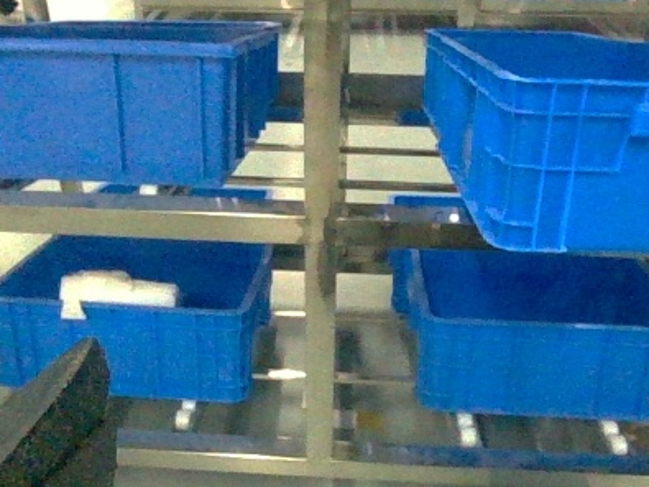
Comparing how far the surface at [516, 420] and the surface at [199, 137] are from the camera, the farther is the surface at [516, 420].
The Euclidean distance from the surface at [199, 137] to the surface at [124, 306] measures 13.8 inches.
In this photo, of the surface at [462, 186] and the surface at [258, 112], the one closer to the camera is the surface at [462, 186].
